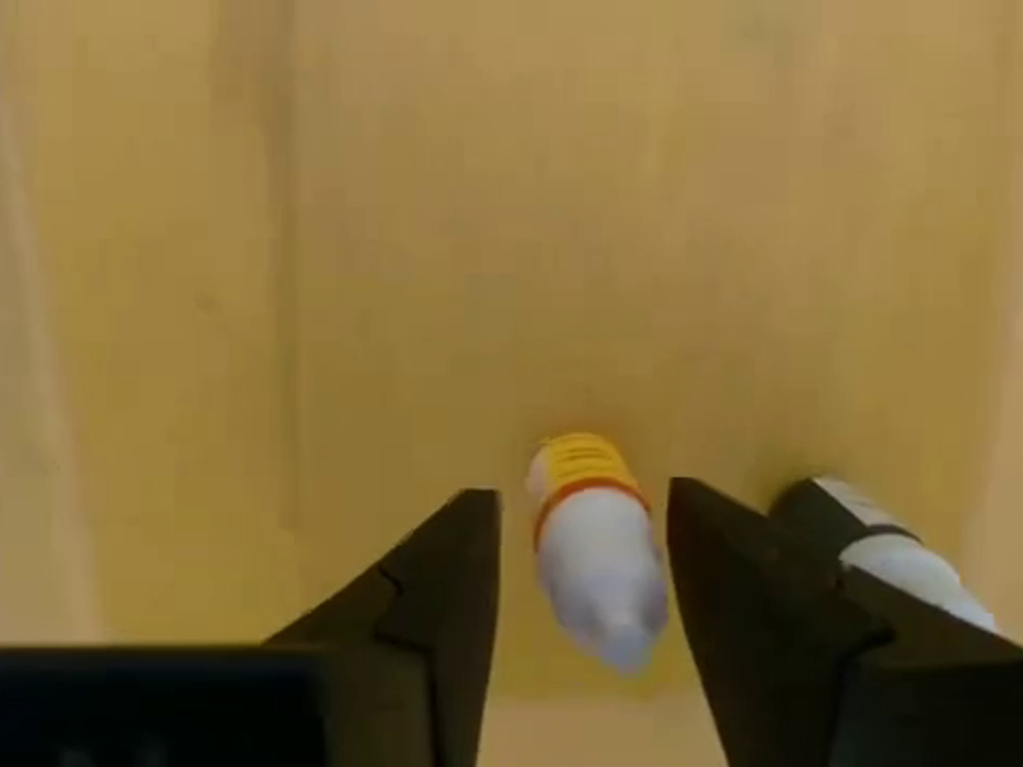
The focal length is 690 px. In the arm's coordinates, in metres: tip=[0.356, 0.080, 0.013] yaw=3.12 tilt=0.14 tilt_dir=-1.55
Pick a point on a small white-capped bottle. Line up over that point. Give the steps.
Small white-capped bottle: pixel (597, 557)
Spot straight below the gripper: (585, 504)
Gap right in the picture ≈ 0.000 m
Gap up in the picture ≈ 0.001 m
Picture right, in the arm's axes = (cos(yaw), sin(yaw)) = (cos(3.12), sin(3.12)) = (-1.000, 0.022)
Picture up, in the arm's axes = (-sin(yaw), cos(yaw)) = (-0.022, -1.000)
Move = gap right * picture right + gap up * picture up = 0.000 * (-1.000, 0.022) + 0.001 * (-0.022, -1.000) = (0.000, -0.001) m
New position = tip + move = (0.356, 0.080) + (0.000, -0.001) = (0.356, 0.079) m
Length of the move = sqrt(0.000^2 + (-0.001)^2) = 0.001 m
Lined up before moving (within 0.02 m)? 0.001 < 0.02, so yes
